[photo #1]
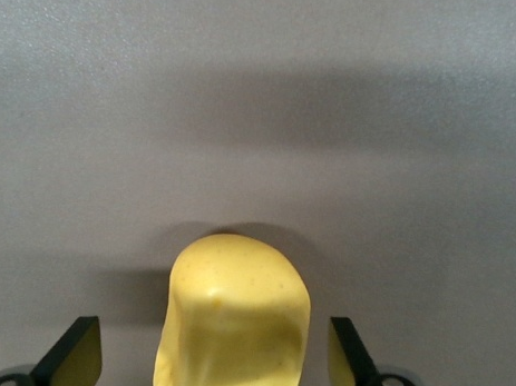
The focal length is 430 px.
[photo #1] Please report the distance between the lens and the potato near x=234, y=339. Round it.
14 centimeters

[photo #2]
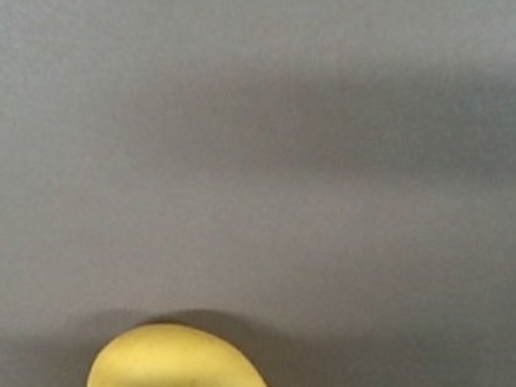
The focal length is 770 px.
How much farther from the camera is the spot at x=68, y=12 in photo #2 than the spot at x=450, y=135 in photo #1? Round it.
4 centimeters

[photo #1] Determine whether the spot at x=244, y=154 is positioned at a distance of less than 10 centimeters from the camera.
no

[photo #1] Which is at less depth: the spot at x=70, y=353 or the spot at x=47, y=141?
the spot at x=70, y=353

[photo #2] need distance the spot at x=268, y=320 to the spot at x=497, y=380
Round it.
7 centimeters

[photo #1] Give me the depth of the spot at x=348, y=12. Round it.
15 centimeters

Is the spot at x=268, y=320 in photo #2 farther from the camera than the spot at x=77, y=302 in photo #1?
yes

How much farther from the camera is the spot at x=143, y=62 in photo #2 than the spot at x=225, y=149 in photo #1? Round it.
5 centimeters

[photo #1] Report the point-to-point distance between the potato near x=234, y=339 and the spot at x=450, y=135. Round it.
11 centimeters

